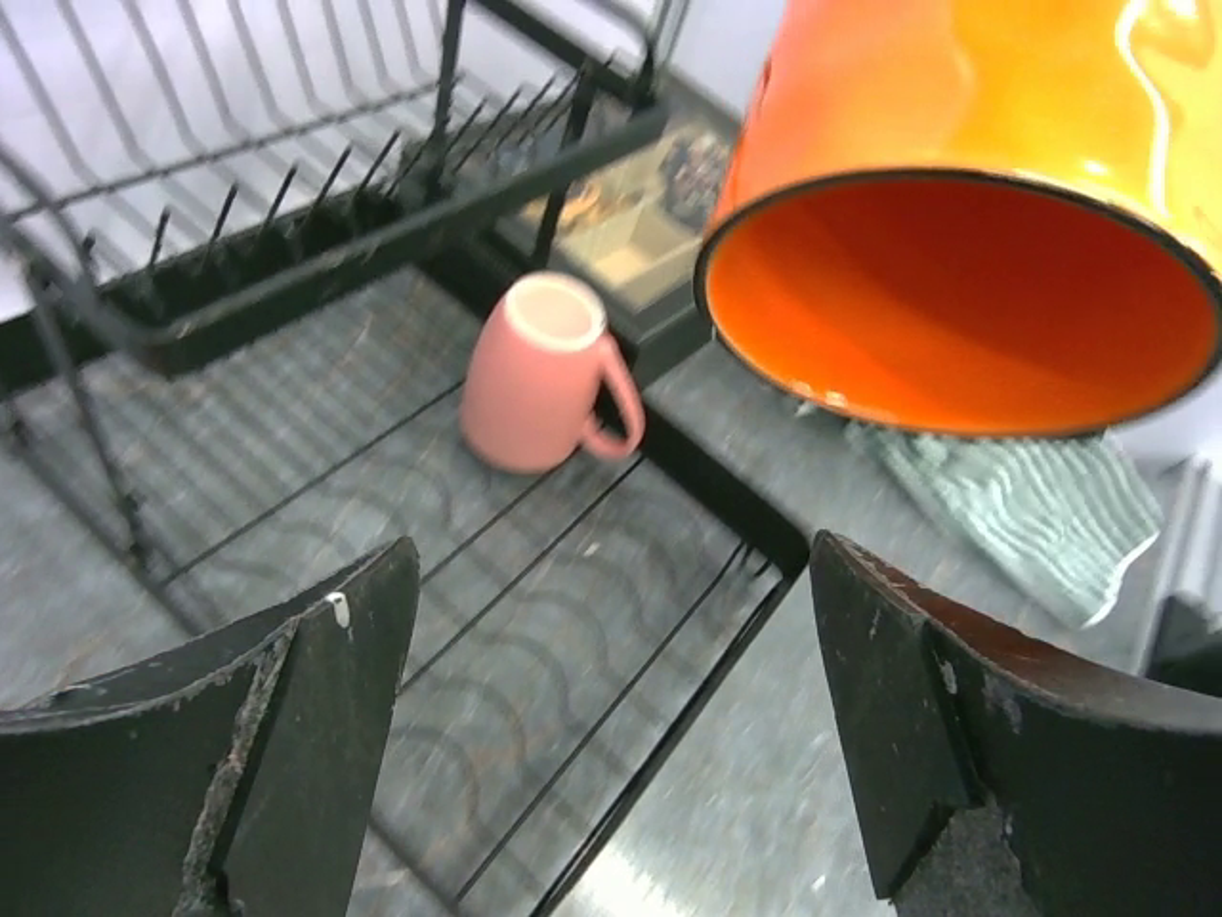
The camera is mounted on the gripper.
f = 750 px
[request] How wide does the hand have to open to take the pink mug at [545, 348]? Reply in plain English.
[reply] Maybe 0.097 m.
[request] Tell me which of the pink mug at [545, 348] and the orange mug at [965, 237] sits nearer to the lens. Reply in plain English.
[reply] The orange mug.
